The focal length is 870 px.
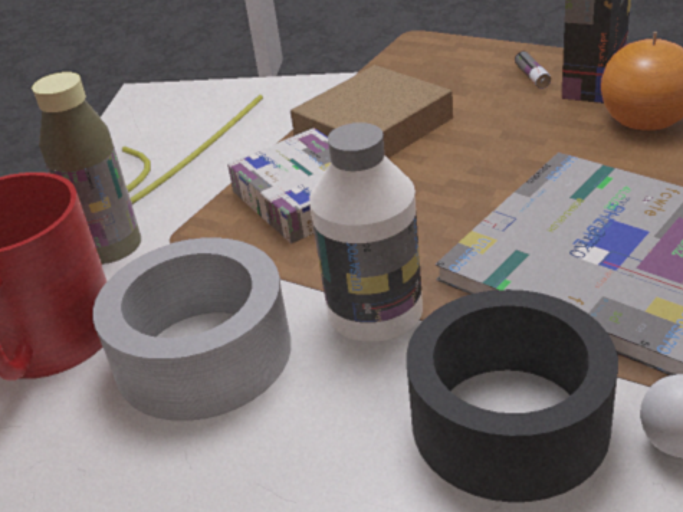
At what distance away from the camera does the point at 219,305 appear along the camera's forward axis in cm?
55.6

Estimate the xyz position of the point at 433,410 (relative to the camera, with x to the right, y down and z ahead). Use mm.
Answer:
(43, 73, 410)

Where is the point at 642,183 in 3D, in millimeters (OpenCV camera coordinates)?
(206, -50, 598)

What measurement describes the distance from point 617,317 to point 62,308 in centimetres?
32.0

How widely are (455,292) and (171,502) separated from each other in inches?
8.46

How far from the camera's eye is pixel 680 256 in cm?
53.1

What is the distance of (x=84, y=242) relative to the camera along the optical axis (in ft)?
1.69

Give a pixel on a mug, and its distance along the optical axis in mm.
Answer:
(23, 275), 486 mm

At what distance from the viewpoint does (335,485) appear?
1.445 ft

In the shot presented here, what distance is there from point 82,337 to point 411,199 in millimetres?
216

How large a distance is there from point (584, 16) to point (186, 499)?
1.563 ft

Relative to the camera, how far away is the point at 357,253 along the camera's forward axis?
0.48m

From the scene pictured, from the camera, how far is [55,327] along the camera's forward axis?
0.51 metres

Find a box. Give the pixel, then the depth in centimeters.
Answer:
(380, 105), 70.3 centimeters

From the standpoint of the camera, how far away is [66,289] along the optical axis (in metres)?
0.51

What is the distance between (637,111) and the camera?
2.122ft
